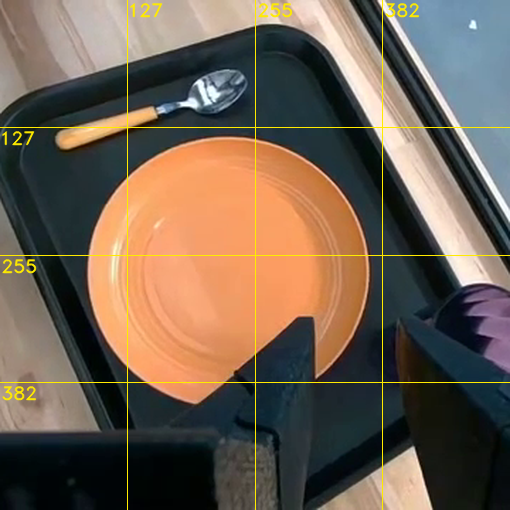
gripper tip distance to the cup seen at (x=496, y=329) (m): 0.264
